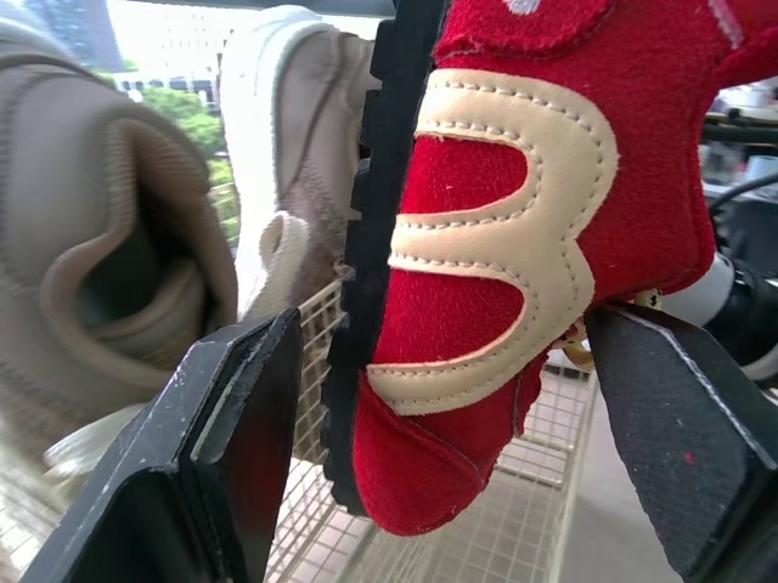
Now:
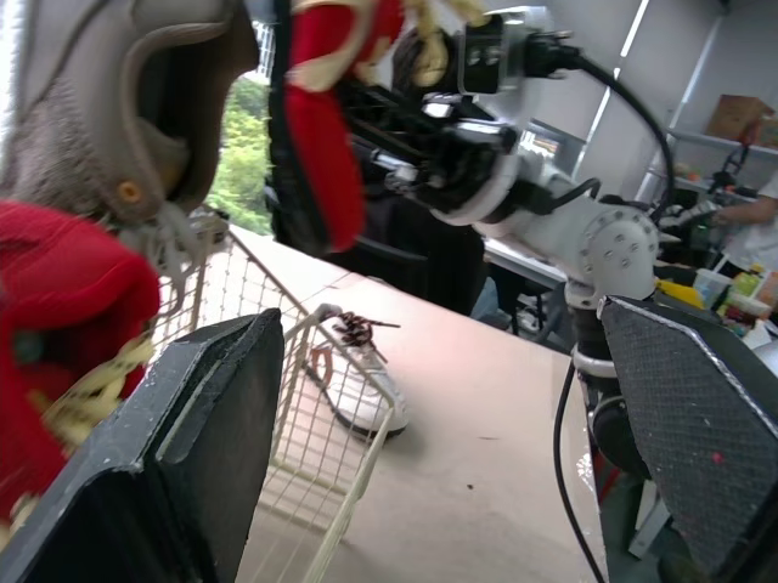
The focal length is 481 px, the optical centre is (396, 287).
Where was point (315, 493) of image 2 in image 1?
[535, 448]
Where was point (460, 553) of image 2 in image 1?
hidden
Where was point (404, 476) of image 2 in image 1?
hidden
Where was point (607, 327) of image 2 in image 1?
on the gripper
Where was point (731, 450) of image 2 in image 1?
on the gripper
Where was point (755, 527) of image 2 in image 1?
on the gripper
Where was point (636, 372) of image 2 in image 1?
on the gripper
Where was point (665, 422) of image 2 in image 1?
on the gripper
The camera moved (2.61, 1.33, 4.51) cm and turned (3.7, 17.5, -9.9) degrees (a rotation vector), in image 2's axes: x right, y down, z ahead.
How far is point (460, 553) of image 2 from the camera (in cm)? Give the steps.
Match in image 1: hidden, so can't triangulate
Depth ≈ 33.9 cm
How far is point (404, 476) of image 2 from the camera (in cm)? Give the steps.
Match in image 1: hidden, so can't triangulate
Depth ≈ 39.4 cm
